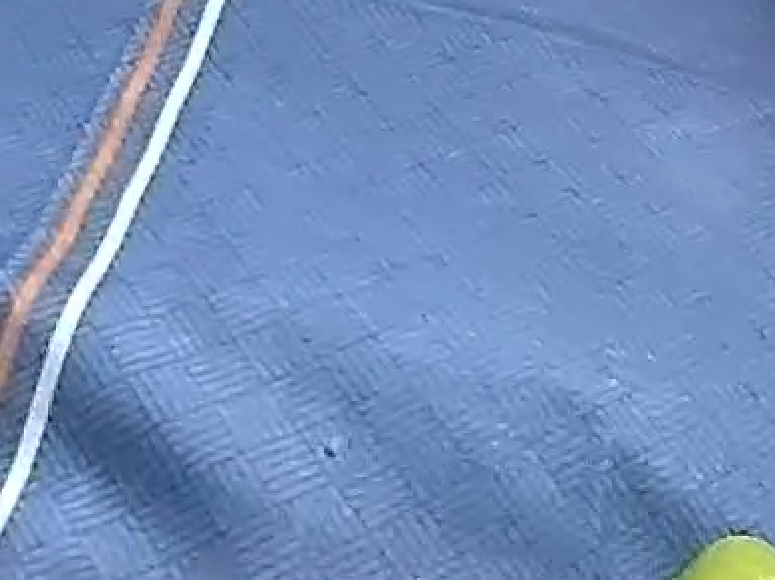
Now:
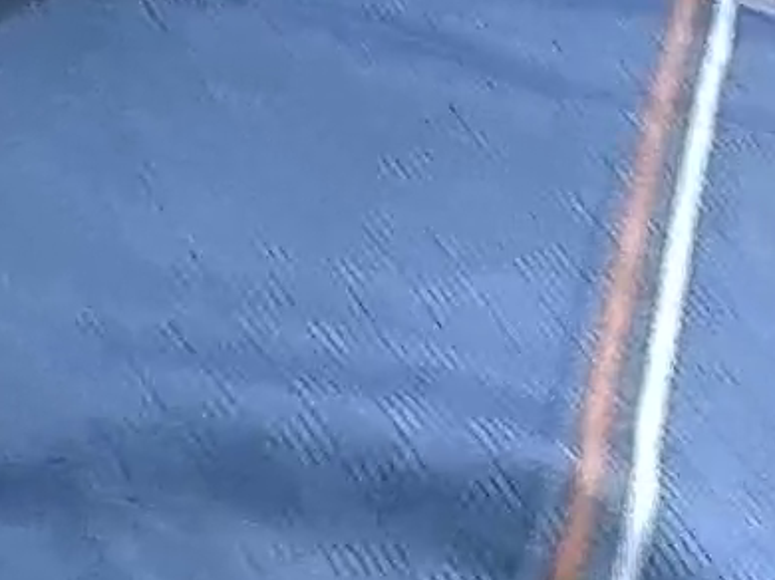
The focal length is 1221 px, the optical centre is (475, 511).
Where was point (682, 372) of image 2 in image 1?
[147, 205]
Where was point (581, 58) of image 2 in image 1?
out of view
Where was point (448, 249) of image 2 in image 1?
out of view
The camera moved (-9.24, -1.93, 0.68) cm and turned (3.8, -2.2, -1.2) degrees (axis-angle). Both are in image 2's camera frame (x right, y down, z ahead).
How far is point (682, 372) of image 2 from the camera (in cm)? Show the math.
Same point in image 1: (147, 205)
Lens distortion: too large to triangulate
Depth by eye ≈ 22.4 cm
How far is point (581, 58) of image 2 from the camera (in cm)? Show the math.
Same point in image 1: out of view, so can't triangulate
Depth by eye ≈ 26.1 cm
